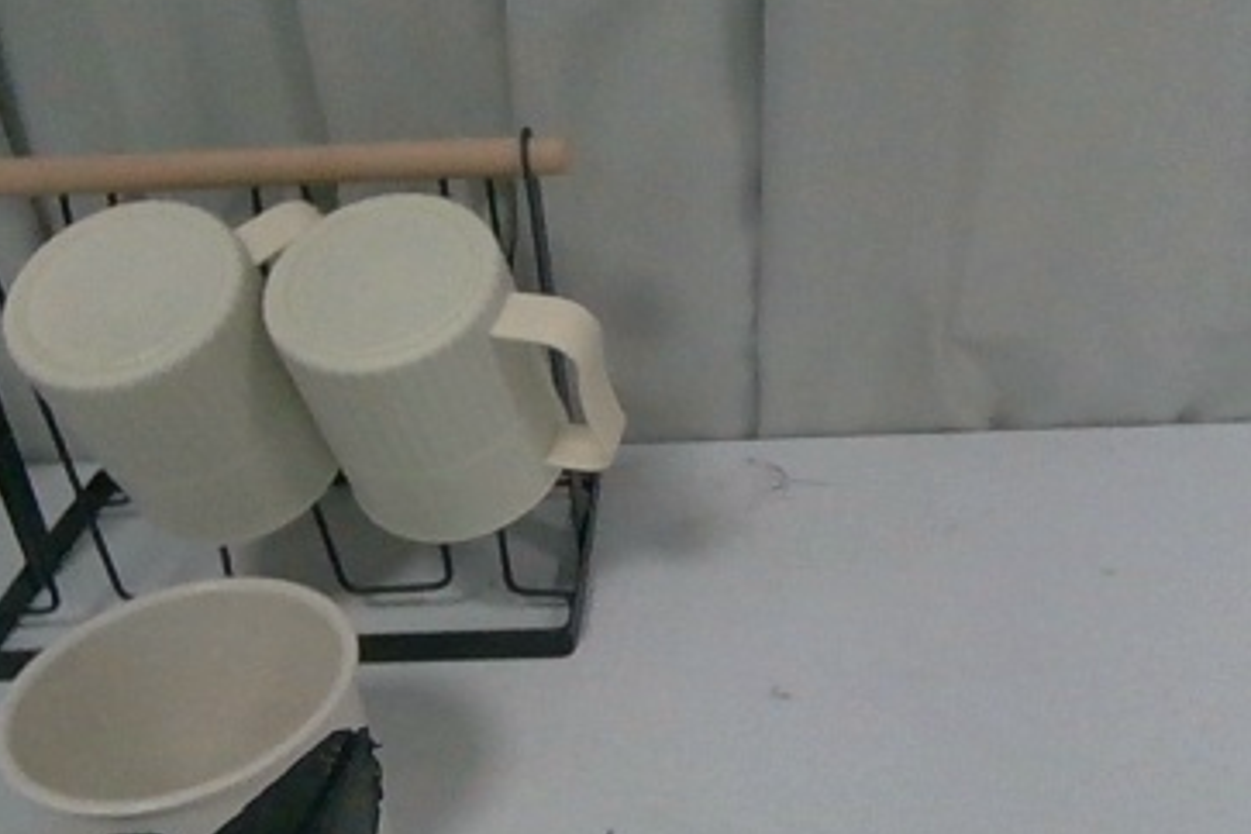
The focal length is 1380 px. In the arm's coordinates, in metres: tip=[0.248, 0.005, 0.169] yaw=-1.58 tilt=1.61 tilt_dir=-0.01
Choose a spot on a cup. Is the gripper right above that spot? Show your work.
Cup: pixel (404, 329)
Spot straight below the gripper: below the picture
Error right in the picture ≈ -0.121 m
Error up in the picture ≈ 0.297 m
Picture right, in the arm's axes = (cos(yaw), sin(yaw)) = (cos(-1.58), sin(-1.58)) = (-0.009, -1.000)
Picture up, in the arm's axes = (-sin(yaw), cos(yaw)) = (1.000, -0.009)
Move = error right × picture right + error up × picture up = -0.121 × (-0.009, -1.000) + 0.297 × (1.000, -0.009) = (0.298, 0.118) m
New position = tip + move = (0.248, 0.005) + (0.298, 0.118) = (0.546, 0.123) m
Distance to move = √(0.298² + 0.118²) = 0.321 m
Lined up (within 0.02 m)? 0.321 ≥ 0.02, so no
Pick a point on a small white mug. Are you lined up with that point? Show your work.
Small white mug: pixel (136, 311)
Spot straight below the gripper: below the picture
Error right in the picture ≈ -0.203 m
Error up in the picture ≈ 0.302 m
Picture right, in the arm's axes = (cos(yaw), sin(yaw)) = (cos(-1.58), sin(-1.58)) = (-0.009, -1.000)
Picture up, in the arm's axes = (-sin(yaw), cos(yaw)) = (1.000, -0.009)
Move = error right × picture right + error up × picture up = -0.203 × (-0.009, -1.000) + 0.302 × (1.000, -0.009) = (0.304, 0.200) m
New position = tip + move = (0.248, 0.005) + (0.304, 0.200) = (0.552, 0.205) m
Distance to move = √(0.304² + 0.200²) = 0.364 m
Lined up (within 0.02 m)? 0.364 ≥ 0.02, so no
